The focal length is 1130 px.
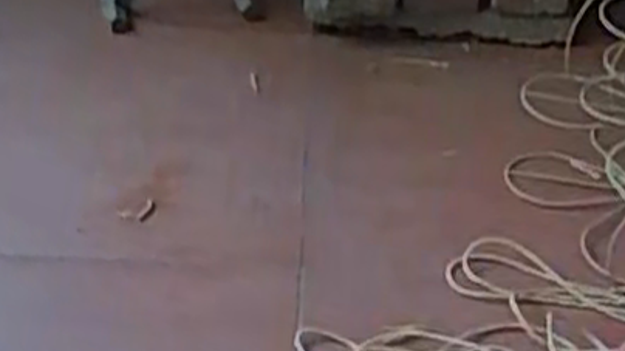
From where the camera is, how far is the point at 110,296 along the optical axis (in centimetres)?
119.7

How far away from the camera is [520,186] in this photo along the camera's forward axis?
4.452 ft

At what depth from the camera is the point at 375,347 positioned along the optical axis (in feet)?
3.638

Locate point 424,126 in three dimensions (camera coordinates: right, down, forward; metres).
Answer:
(0.142, -0.062, 1.434)

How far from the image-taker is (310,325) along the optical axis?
1.163 metres

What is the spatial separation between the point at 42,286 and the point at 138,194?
6.73 inches

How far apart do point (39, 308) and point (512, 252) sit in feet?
1.666

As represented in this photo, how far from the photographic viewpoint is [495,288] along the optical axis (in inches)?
47.48

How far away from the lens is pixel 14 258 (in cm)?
118.4

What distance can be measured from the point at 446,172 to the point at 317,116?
0.561 ft

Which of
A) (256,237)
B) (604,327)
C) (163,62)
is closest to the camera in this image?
(604,327)

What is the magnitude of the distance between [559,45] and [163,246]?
2.059 ft

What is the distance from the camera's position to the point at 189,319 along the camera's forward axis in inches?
47.07

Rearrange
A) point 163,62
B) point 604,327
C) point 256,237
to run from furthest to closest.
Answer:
point 163,62
point 256,237
point 604,327

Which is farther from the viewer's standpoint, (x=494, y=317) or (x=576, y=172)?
(x=576, y=172)

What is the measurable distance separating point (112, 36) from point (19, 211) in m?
0.328

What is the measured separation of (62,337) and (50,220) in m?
0.140

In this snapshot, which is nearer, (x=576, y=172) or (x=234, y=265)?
(x=234, y=265)

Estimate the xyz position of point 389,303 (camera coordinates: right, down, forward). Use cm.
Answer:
(8.0, 13.5, 118.3)

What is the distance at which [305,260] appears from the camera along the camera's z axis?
121.9cm

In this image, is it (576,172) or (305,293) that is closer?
(305,293)

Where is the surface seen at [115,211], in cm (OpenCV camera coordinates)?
(-22.3, 4.0, 126.7)

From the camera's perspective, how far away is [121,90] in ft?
4.596
